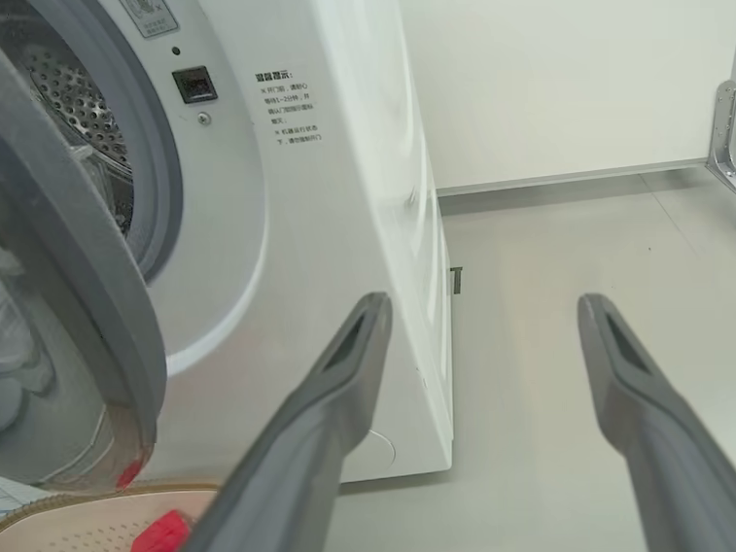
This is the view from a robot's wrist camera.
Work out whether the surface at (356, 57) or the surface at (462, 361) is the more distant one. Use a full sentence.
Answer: Of the surface at (356, 57) and the surface at (462, 361), the camera is farther from the surface at (462, 361).
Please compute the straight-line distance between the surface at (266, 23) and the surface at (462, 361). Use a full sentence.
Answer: The distance from the surface at (266, 23) to the surface at (462, 361) is 52.3 cm.
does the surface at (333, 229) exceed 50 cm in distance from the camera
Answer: No.
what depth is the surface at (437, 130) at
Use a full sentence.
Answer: From the viewpoint of this photo, the surface at (437, 130) is 90.0 cm away.
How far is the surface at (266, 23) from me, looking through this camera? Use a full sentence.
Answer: The picture puts the surface at (266, 23) at a depth of 27.0 cm.
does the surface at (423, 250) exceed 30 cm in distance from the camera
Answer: Yes.
